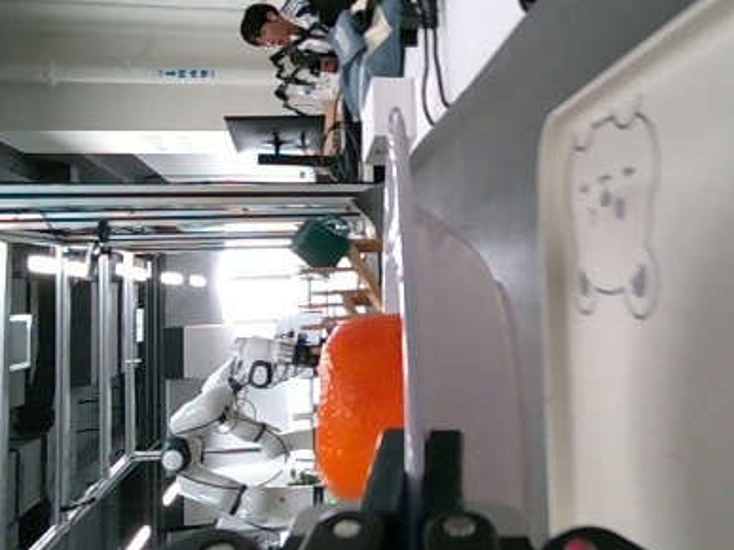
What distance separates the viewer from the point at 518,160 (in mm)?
512

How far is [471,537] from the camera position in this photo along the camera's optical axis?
117 millimetres

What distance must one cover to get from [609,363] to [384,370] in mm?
172

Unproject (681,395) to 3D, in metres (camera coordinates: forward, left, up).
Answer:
(0.279, -0.124, -0.048)

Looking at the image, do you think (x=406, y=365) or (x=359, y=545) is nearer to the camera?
(x=359, y=545)

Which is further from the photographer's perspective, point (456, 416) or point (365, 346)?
point (365, 346)

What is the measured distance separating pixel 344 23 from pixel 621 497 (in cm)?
108.7

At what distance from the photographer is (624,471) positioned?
33.3 centimetres

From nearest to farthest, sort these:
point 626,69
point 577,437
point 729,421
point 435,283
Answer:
1. point 435,283
2. point 729,421
3. point 626,69
4. point 577,437

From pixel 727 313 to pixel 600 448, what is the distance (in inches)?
5.41

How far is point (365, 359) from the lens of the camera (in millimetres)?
222

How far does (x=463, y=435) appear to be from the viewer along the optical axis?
157 mm

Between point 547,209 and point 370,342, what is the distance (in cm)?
23.4

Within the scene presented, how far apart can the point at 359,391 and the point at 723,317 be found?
13.3 cm

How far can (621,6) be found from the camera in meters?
0.335

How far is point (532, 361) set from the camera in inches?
18.87

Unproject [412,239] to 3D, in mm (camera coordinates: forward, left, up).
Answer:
(195, -12, 9)

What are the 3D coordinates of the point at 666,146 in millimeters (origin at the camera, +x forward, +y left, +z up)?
(287, -123, 52)

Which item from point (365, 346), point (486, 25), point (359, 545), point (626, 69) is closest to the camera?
point (359, 545)

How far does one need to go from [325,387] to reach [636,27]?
0.220 m

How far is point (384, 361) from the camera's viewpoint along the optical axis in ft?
0.727

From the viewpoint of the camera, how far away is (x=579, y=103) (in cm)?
37.2

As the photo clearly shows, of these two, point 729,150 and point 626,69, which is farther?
point 626,69
